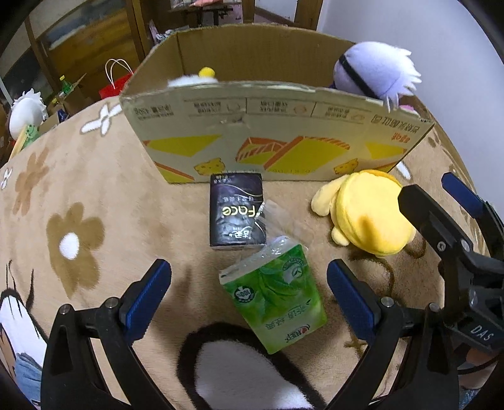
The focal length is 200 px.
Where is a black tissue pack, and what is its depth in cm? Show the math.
Location: (235, 194)
Opposite edges: (235, 173), (238, 248)
Size in the image = √((238 - 235)² + (248 - 173)²) = 75 px
Physical size ≈ 6.4 cm
Depth = focal length × physical size / size in the image = 200 × 6.4 / 75 = 17.1 cm
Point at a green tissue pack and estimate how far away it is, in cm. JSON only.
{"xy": [272, 286], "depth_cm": 10.7}
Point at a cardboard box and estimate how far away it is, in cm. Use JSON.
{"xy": [270, 120], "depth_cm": 11.3}
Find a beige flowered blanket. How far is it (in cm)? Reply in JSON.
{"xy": [90, 212], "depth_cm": 16.9}
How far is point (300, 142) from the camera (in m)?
0.13
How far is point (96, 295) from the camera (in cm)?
13.3
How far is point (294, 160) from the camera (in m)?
0.16
